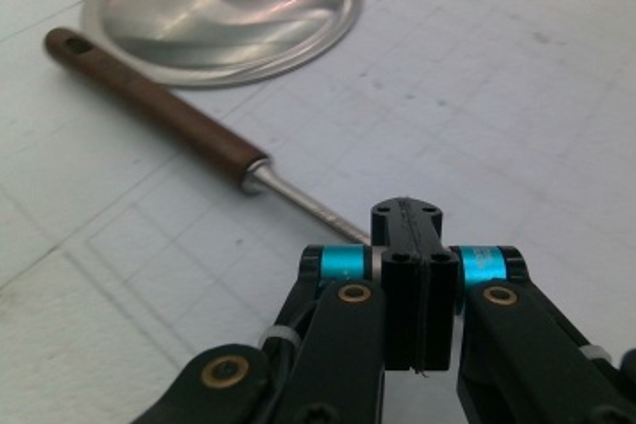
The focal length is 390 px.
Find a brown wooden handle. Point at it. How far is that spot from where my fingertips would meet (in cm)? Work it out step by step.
Where the fingertips would meet: pixel (398, 239), depth ≈ 11.4 cm
Brown wooden handle: pixel (155, 107), depth ≈ 15.2 cm
Ahead = object depth - fingertip depth = 15.2 - 11.4 = 3.8 cm
Right of the fingertips ≈ -9.2 cm
Down from the fingertips ≈ -5.0 cm
Distance = √(ahead² + right² + down²) = √(3.8² + (-9.2)² + (-5.0)²) = 11.1 cm
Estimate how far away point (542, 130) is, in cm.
16.4
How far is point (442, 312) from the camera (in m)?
0.08
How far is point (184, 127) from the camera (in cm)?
14.7
